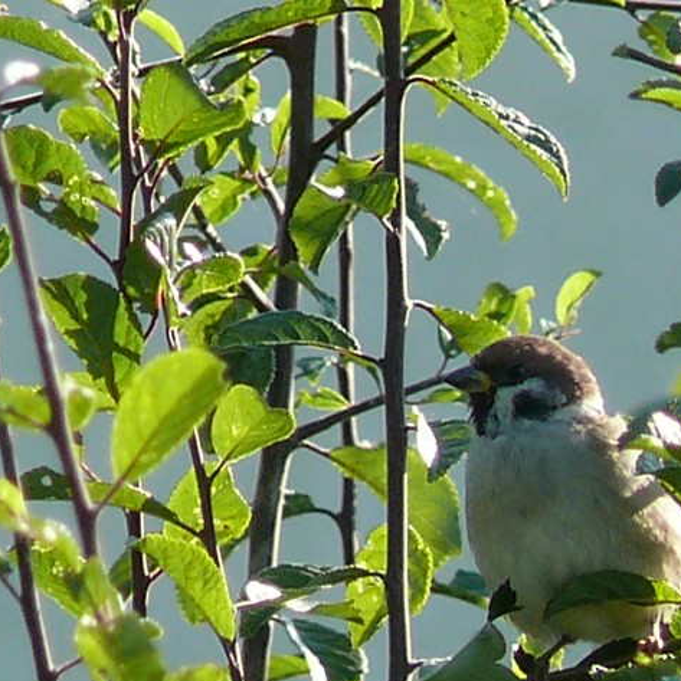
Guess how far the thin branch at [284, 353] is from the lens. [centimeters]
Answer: 72.6
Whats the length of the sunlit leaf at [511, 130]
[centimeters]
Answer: 3.8
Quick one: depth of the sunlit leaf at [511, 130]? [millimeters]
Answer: 686
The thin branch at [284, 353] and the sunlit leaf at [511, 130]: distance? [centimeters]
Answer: 8.1
